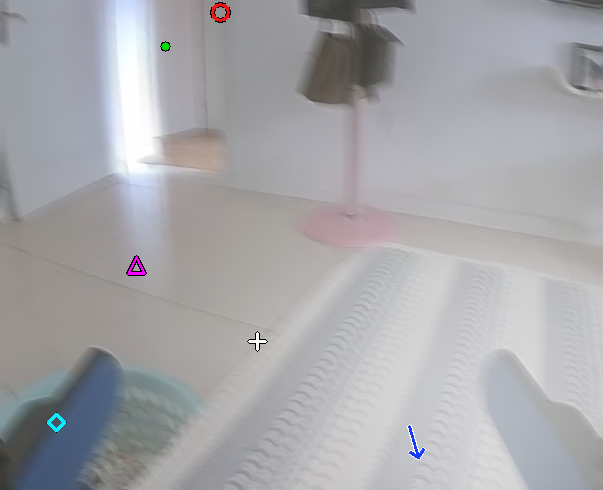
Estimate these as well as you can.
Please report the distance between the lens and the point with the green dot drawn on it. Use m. 2.971m.
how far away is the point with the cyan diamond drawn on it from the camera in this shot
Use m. 0.078m.
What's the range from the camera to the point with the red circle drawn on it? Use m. 1.805m.
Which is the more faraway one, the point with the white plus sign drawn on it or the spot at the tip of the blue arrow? The point with the white plus sign drawn on it.
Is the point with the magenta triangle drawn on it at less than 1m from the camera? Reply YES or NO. NO.
